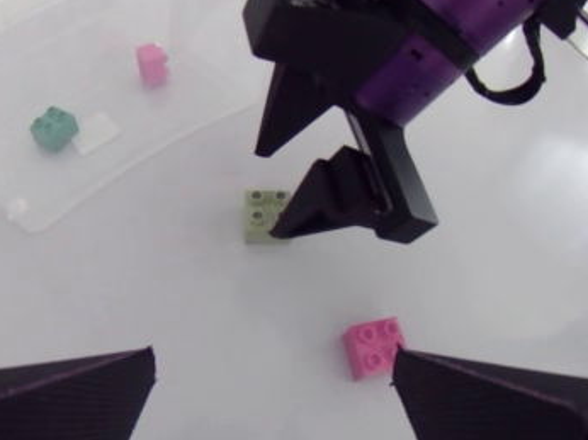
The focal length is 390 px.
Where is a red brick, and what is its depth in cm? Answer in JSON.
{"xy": [369, 349], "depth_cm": 21.6}
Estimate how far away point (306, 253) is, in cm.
26.1
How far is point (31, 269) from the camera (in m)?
0.236
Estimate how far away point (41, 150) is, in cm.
28.4
